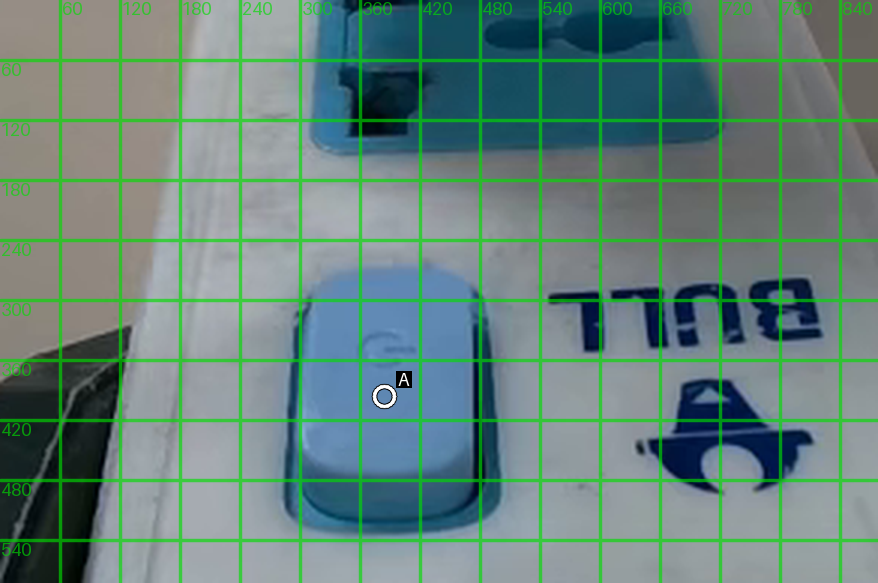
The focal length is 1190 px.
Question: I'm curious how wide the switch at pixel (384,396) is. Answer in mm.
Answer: A grasp on the switch at pixel (384,396) requires a jaw opening of about 12 millimetres.

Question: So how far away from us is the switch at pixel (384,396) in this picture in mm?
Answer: In this image, the depth of the switch at pixel (384,396) is roughly 68 millimetres.

